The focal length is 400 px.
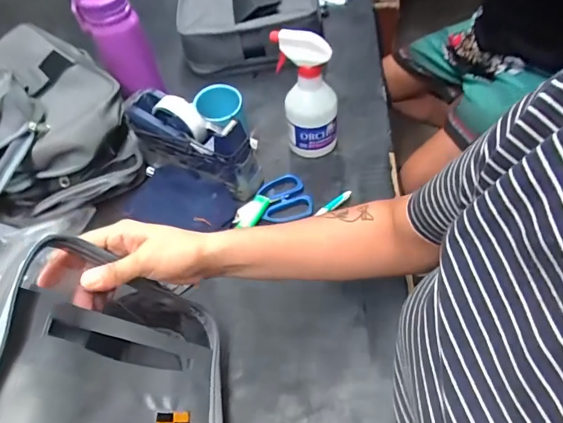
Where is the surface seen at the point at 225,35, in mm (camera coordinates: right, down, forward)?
(-103, -322, 728)

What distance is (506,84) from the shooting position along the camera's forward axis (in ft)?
2.958

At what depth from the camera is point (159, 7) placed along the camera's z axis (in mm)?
1031

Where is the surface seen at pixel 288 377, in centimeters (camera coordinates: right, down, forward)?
(0.8, 18.4, 44.1)

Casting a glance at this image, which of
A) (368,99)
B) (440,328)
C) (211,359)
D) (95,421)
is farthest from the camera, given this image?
(368,99)

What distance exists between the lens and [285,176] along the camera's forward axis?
603mm

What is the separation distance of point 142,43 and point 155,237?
445 millimetres

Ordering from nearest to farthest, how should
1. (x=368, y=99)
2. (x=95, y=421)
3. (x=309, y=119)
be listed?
(x=95, y=421) < (x=309, y=119) < (x=368, y=99)

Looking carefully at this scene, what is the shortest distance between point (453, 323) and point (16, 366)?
0.282m

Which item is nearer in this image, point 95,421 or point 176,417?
point 95,421

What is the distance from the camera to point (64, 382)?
28.7 centimetres

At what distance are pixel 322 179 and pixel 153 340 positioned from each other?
34.3 centimetres

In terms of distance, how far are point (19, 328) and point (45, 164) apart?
0.346 metres

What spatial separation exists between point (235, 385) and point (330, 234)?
20.2 cm

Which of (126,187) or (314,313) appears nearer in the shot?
(314,313)

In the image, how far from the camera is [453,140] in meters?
0.937

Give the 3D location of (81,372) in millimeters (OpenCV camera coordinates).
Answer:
(-152, 122, 302)

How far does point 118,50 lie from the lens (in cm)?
63.9

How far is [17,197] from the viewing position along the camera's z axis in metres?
0.578

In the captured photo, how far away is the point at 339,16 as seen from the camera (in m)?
0.908

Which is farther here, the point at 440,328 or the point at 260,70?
the point at 260,70

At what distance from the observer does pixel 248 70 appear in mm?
777

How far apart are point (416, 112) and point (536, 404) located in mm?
1167
